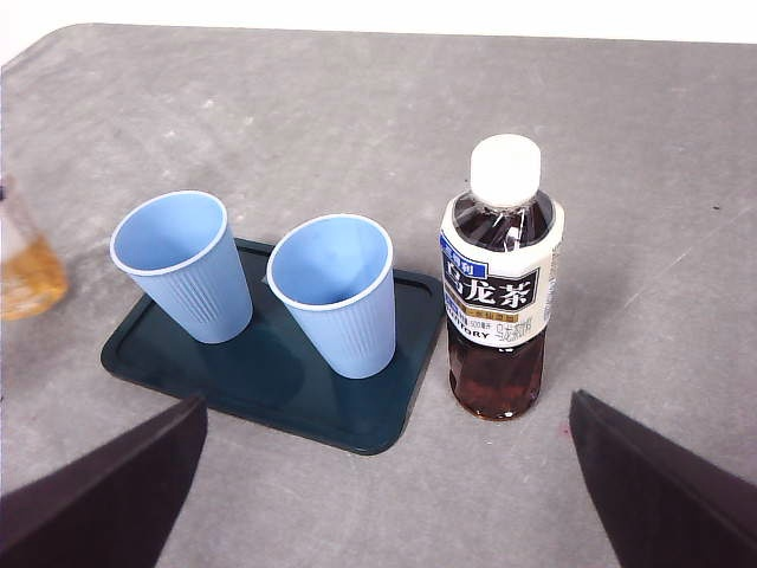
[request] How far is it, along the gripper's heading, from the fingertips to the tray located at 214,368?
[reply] 26.9 centimeters
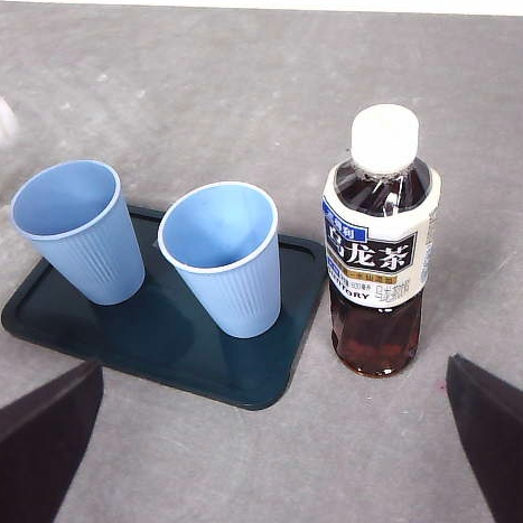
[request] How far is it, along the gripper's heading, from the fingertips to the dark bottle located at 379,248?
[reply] 13.5 centimeters
